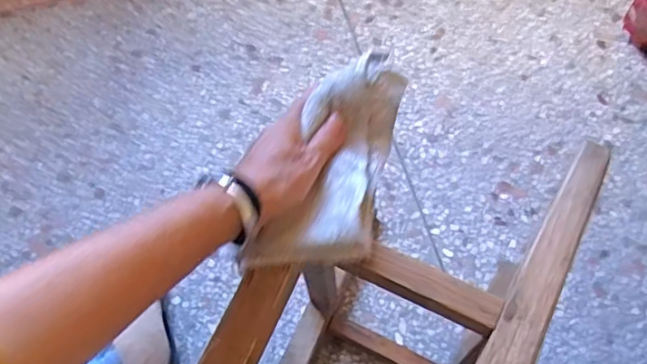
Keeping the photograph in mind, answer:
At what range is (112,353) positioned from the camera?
1.906 feet

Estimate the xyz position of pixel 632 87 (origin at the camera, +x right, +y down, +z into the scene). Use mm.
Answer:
(459, -141, 855)

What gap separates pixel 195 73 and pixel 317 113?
0.531m

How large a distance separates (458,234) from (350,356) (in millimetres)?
210

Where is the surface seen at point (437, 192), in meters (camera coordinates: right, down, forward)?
(0.155, 0.014, 0.796)

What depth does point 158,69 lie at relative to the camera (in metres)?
0.928

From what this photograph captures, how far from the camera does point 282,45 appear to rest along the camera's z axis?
92.4cm

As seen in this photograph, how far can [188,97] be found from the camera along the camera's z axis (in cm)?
89.7

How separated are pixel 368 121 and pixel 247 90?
483mm

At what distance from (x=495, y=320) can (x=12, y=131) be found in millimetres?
778

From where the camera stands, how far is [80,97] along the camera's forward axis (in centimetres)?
89.8

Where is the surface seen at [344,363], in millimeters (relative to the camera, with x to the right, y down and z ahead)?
(25, 216, 701)

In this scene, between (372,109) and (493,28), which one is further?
(493,28)

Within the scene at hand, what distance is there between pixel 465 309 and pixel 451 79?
0.546 m

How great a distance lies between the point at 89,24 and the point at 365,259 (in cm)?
77.1

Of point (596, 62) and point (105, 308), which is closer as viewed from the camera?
point (105, 308)

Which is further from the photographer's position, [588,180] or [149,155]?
[149,155]

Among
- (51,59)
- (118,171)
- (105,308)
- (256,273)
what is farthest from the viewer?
(51,59)

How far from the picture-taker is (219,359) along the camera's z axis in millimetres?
400

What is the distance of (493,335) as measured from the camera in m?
0.394

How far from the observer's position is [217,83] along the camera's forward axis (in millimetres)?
906

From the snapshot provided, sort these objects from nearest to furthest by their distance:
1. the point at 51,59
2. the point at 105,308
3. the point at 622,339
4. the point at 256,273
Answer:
the point at 105,308, the point at 256,273, the point at 622,339, the point at 51,59

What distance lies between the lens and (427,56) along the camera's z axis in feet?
2.970
